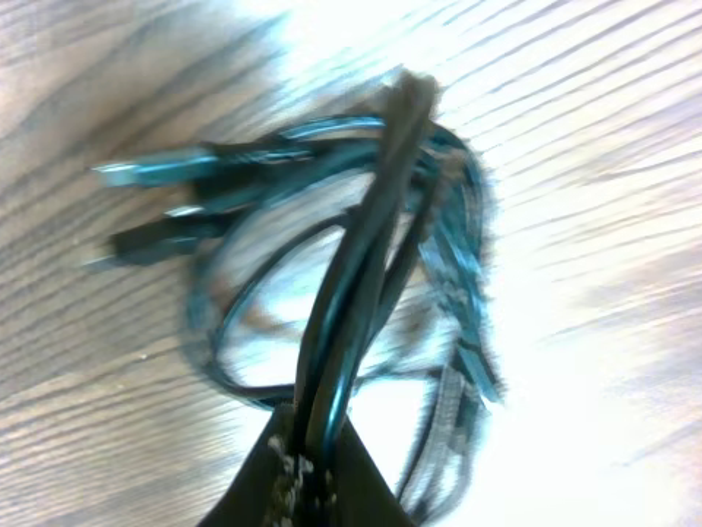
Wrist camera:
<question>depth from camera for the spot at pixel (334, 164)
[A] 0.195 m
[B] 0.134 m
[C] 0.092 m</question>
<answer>[A] 0.195 m</answer>
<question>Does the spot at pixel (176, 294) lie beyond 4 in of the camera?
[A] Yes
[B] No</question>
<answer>[A] Yes</answer>
